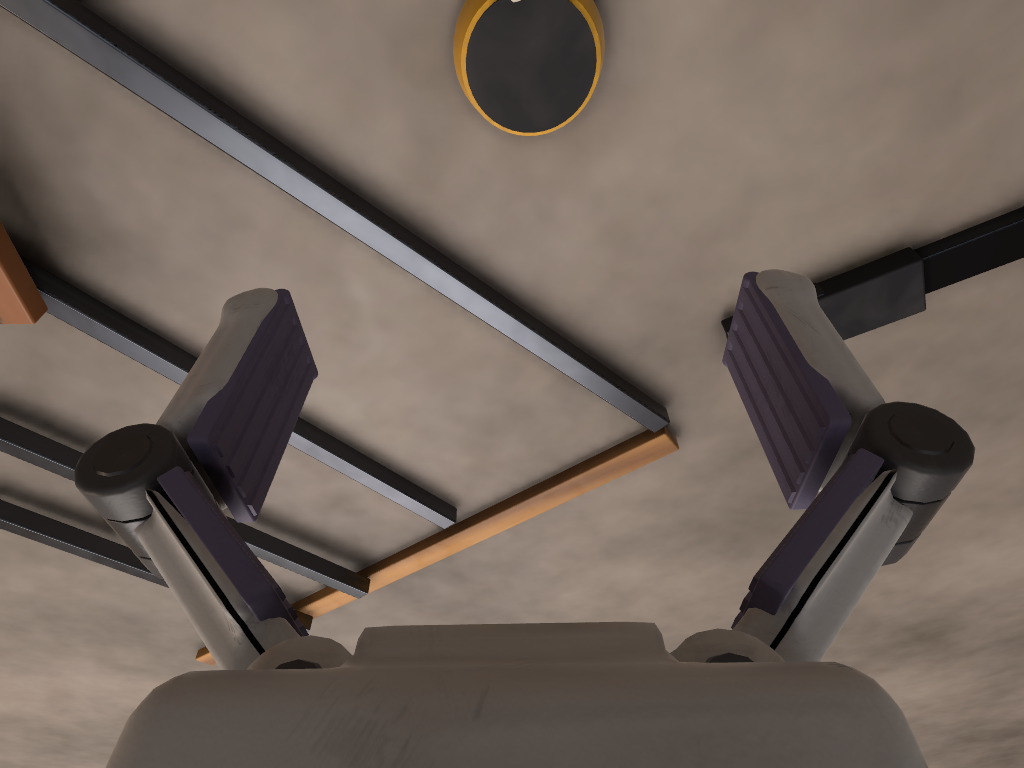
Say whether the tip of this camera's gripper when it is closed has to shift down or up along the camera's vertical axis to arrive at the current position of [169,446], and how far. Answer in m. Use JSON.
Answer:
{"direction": "down", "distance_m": 0.024}

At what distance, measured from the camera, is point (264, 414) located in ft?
0.378

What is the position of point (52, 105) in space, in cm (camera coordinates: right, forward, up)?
(-25.4, 33.0, 15.4)

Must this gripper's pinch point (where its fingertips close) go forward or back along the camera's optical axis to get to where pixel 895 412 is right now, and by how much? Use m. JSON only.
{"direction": "back", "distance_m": 0.043}

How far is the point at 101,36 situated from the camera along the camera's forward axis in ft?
0.960

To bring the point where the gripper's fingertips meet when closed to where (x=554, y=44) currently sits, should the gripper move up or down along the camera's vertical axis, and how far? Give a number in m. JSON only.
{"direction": "up", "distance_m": 0.153}

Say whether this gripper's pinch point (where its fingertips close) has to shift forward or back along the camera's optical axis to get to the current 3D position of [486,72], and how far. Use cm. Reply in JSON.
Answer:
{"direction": "forward", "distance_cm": 16.5}

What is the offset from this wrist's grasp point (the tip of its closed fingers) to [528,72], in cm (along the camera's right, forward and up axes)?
(0.7, 16.6, 14.3)

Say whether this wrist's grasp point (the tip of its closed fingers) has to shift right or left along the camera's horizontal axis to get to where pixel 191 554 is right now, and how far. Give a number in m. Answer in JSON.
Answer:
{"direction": "left", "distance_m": 0.044}

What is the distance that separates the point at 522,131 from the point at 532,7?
0.189 ft

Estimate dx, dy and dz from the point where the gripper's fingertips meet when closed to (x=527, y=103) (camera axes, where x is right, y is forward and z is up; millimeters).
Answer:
(7, 176, 133)

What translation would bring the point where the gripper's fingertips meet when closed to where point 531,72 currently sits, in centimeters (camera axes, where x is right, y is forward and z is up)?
(0.9, 16.6, 14.3)

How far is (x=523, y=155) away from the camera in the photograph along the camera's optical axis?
14.04 inches

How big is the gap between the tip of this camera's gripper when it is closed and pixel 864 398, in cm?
7.0

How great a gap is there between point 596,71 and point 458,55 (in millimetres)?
71

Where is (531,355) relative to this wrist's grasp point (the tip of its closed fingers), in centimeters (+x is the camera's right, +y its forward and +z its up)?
(1.4, 32.9, 0.8)

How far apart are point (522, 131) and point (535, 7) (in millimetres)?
58

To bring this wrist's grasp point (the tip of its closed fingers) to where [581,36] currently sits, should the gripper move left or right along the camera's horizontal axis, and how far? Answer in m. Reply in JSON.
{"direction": "right", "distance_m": 0.033}

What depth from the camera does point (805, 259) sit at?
0.412m

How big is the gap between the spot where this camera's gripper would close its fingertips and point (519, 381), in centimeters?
34.7
